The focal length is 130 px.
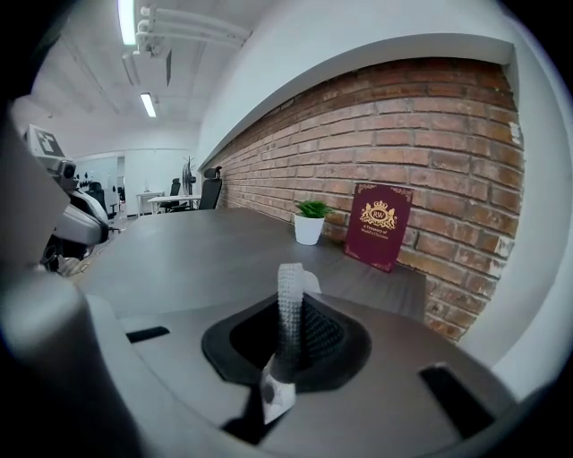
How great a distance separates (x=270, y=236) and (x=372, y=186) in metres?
0.38

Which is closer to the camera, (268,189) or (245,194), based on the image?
(268,189)

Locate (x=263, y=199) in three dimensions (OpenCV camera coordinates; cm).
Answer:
(-18.8, -19.1, 92.7)

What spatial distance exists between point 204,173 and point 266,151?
1.32m

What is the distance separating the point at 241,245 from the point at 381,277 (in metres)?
0.41

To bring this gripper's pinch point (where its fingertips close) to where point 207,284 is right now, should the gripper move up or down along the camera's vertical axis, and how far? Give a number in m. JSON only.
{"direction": "down", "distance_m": 0.062}

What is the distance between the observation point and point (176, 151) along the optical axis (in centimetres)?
335.2

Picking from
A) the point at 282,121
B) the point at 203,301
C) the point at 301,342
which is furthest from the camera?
the point at 282,121

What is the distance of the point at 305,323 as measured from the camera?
0.09 m

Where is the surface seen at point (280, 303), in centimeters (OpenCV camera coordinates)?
(-0.7, 5.6, 8.9)

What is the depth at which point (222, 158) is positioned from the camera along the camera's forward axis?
175.6 cm

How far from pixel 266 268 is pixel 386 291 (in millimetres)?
277

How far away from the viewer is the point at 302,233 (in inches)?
17.92

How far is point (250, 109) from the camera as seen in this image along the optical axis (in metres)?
0.70

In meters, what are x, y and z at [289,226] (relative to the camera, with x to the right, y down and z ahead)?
(-0.004, 0.003, 0.664)

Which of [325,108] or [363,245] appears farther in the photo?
[325,108]

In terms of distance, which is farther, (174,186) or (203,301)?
(174,186)

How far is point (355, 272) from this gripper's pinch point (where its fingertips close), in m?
0.28

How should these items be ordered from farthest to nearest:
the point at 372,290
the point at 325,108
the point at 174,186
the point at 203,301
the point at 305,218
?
the point at 174,186
the point at 325,108
the point at 305,218
the point at 372,290
the point at 203,301

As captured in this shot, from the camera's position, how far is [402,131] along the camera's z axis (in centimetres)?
28.7

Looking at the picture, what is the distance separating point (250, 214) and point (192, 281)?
694 millimetres

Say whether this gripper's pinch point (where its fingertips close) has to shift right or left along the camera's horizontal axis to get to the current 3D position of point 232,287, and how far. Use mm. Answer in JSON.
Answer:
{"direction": "left", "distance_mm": 105}

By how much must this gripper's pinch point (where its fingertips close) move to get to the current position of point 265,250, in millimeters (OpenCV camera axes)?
(-68, 22, 290)

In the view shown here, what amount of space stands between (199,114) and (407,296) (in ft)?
19.23

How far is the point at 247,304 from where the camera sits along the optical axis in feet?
0.66

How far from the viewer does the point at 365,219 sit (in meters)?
0.35

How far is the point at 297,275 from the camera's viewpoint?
0.09 m
